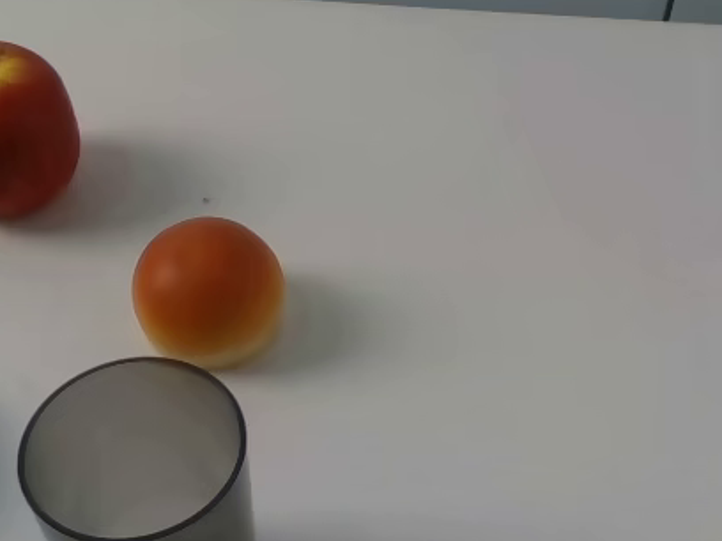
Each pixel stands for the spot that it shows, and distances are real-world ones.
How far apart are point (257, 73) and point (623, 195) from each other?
20.9 cm

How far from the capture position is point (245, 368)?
1.520 feet

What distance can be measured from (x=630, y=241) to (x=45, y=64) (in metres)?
0.288

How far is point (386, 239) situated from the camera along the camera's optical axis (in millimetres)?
518

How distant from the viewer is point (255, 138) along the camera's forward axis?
1.851ft

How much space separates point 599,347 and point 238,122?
225mm

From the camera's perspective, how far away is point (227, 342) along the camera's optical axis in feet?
1.458

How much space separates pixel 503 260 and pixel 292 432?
0.138 meters

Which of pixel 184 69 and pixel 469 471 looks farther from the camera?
pixel 184 69

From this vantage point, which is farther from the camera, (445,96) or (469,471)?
(445,96)

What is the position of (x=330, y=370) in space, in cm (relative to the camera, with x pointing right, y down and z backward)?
(-1.3, 4.3, -46.4)

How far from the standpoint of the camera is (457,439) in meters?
0.441

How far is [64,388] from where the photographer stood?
0.335 m

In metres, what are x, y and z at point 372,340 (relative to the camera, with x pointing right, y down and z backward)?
(0.005, 0.031, -0.476)

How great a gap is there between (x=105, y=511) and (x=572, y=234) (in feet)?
0.859

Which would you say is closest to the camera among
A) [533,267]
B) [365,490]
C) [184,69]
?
[365,490]

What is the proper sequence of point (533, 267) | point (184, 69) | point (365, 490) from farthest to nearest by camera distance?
1. point (184, 69)
2. point (533, 267)
3. point (365, 490)

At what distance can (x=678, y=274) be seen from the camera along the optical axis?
0.507 metres

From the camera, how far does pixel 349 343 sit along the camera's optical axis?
47.4cm

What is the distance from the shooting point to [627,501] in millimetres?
425

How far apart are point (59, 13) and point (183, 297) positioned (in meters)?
0.275

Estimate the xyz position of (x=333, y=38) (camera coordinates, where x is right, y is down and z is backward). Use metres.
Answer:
(-0.016, -0.133, -0.625)

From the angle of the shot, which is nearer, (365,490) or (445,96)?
(365,490)
